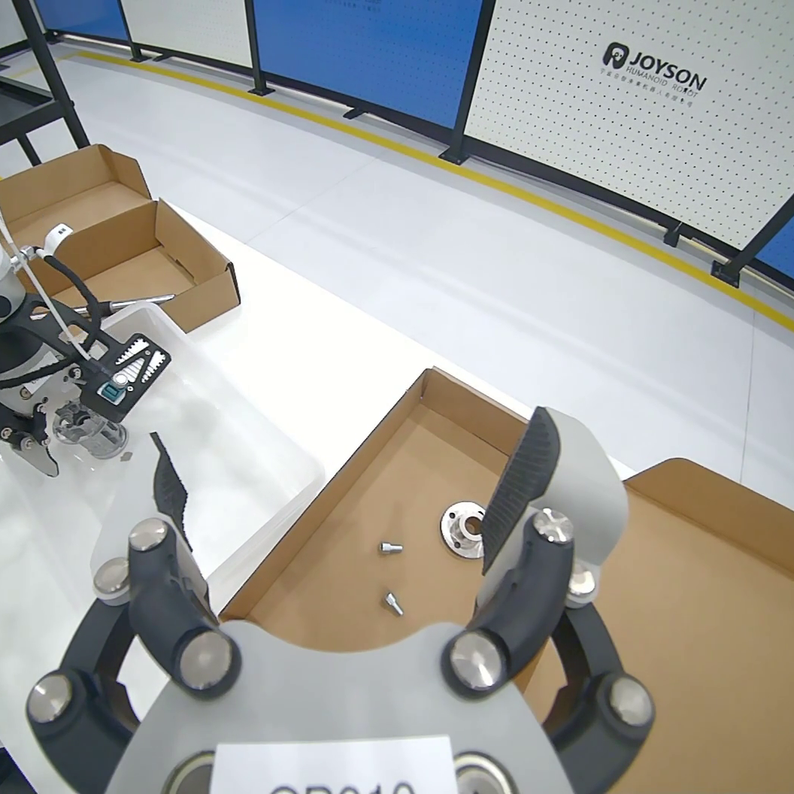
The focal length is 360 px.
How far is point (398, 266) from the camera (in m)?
1.226
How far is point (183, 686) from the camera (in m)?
0.051
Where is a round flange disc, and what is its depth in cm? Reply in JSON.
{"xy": [461, 526], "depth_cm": 34.7}
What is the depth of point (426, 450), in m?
0.396
